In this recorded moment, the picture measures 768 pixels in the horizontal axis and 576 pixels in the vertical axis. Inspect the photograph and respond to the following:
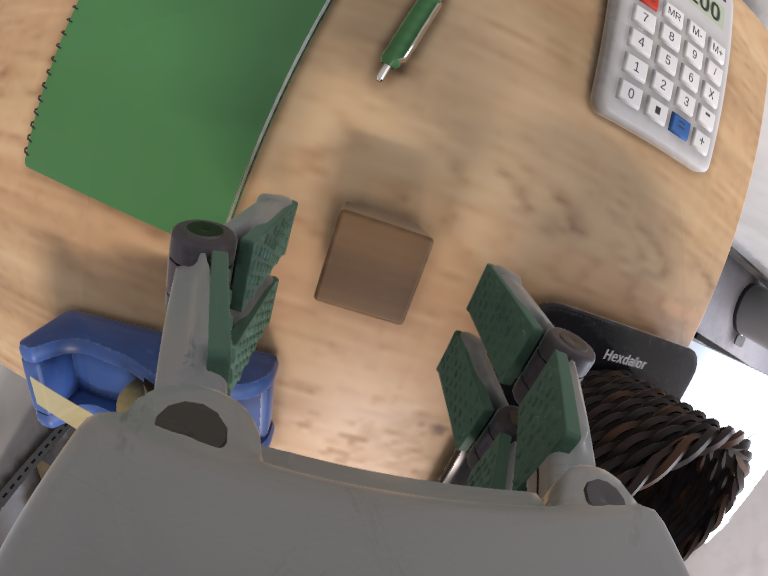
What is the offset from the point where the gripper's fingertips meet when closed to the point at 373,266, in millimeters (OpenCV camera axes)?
(-1, -17, 25)

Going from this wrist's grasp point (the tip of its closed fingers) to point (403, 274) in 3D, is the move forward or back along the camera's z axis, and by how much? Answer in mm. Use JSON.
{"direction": "forward", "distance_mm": 27}

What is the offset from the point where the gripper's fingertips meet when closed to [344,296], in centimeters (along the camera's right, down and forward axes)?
(-1.3, -0.4, 2.8)

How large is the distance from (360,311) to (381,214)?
0.152 feet

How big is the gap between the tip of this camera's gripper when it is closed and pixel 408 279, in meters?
0.033

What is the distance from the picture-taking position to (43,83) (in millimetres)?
137

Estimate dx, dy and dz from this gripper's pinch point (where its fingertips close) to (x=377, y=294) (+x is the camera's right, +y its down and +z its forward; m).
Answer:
(0.001, -0.005, 0.029)

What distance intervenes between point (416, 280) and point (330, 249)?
0.037m

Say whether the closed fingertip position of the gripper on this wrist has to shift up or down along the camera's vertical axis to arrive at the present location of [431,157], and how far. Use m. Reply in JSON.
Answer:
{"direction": "up", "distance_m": 0.072}

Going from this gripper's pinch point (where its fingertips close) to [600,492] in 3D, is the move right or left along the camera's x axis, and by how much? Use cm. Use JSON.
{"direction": "right", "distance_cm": 3.5}

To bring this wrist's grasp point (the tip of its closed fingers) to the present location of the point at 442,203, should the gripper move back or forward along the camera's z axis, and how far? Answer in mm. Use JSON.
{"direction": "forward", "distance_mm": 58}

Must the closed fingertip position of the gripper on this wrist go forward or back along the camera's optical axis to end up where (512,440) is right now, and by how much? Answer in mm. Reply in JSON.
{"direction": "back", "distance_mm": 29}

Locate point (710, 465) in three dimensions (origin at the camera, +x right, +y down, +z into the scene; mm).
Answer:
(196, 107, 153)

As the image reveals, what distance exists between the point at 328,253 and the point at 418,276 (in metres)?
0.038

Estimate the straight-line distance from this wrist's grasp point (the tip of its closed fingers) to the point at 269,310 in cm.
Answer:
4.0

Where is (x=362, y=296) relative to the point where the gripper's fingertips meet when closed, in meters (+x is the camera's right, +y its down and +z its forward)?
(-0.005, -0.004, 0.029)

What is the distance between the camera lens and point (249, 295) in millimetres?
93

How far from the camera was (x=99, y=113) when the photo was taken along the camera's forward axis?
0.148m

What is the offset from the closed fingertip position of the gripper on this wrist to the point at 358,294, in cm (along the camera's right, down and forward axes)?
(-0.7, -0.5, 2.8)

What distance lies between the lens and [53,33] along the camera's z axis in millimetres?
136
